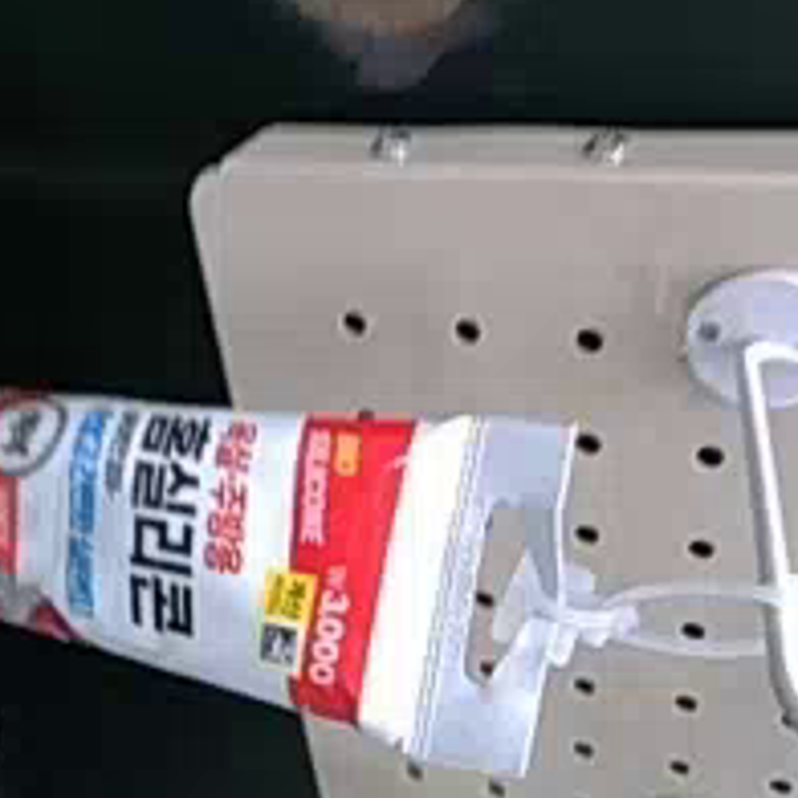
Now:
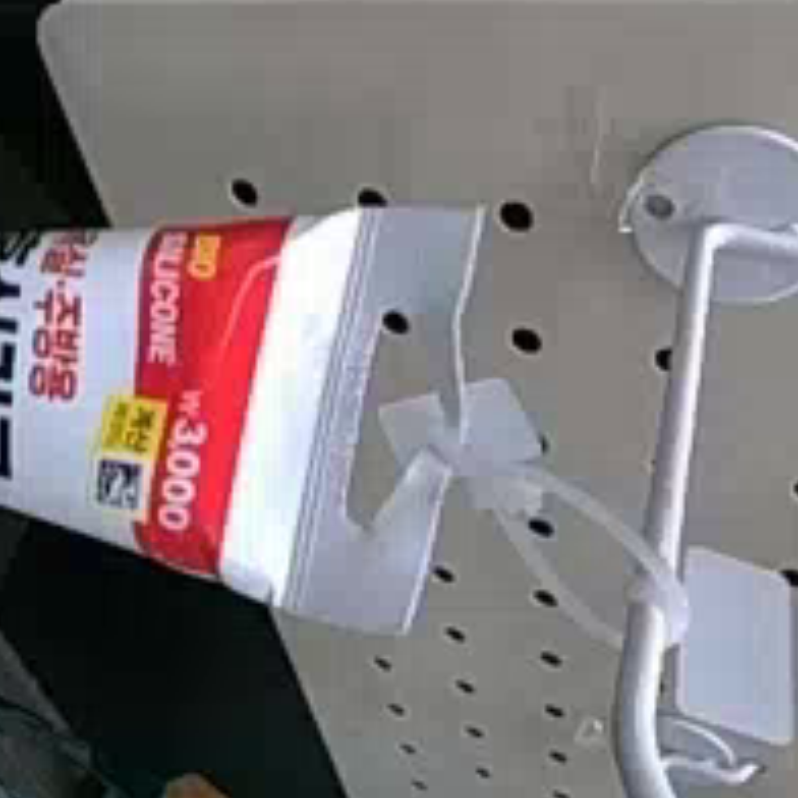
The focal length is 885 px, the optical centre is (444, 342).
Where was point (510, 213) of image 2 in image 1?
[585, 339]
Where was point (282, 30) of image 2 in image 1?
[409, 197]
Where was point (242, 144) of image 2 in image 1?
[357, 286]
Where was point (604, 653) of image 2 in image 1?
[635, 738]
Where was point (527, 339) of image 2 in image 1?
[588, 443]
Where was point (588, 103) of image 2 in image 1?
[654, 255]
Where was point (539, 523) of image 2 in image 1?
hidden
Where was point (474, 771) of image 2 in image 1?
out of view
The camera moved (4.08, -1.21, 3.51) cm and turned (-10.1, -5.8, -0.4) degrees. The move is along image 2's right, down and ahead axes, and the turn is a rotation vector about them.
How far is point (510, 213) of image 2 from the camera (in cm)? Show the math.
Same point in image 1: (585, 339)
Lens distortion: small
With the camera's turn undone = (585, 339) rotated by (10.1, 5.8, 0.4) degrees = (683, 181)
Disparity in x = 683 - 510 = 173 px
Pixels from centre = 683 - 444 = 239 px
Depth = (focal length * move right - pixels from centre * move ahead) / disparity = (885 * 4.08 - 239 * 3.51) / 173 = (3610.8 - 838.89) / 173 = 2771.91 / 173 = 16.0 cm
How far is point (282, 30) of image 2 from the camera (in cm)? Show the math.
Same point in image 1: (409, 197)
Lens distortion: small
With the camera's turn undone = (409, 197) rotated by (10.1, 5.8, 0.4) degrees = (501, 30)
Disparity in x = 501 - 282 = 219 px
Pixels from centre = 501 - 444 = 57 px
Depth = (focal length * move right - pixels from centre * move ahead) / disparity = (885 * 4.08 - 57 * 3.51) / 219 = (3610.8 - 200.07) / 219 = 3410.73 / 219 = 15.6 cm
